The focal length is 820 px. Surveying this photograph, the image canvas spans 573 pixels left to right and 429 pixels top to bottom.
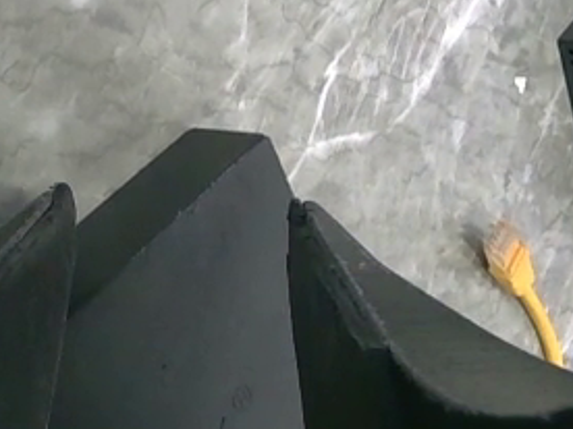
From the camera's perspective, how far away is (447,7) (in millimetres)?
267

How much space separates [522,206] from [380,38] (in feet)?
0.36

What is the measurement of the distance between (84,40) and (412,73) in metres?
0.12

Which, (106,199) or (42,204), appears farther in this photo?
(106,199)

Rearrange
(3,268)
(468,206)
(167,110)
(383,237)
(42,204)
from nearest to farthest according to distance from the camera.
(3,268)
(42,204)
(167,110)
(383,237)
(468,206)

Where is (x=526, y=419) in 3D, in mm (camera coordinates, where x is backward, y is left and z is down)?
(-45, -12, 11)

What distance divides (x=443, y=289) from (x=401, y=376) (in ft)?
0.70

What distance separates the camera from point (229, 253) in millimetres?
171

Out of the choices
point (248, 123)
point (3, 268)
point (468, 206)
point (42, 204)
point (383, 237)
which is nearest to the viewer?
point (3, 268)

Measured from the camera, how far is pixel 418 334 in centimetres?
8.9

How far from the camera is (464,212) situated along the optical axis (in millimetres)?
289

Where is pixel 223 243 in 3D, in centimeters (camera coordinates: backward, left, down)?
(-16.9, 1.3, 0.6)

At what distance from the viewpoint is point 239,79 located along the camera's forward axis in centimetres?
20.1

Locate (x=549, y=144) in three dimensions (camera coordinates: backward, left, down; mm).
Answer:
(-331, -103, -29)

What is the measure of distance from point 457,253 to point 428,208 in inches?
1.02

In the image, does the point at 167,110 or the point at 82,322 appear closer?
the point at 82,322

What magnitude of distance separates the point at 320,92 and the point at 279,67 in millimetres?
18

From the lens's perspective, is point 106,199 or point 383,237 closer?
point 106,199

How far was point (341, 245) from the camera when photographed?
120mm

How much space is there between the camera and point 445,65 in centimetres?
27.0

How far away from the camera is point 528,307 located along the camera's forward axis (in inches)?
12.70

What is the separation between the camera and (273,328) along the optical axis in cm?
18.4

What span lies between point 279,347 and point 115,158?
0.182 feet
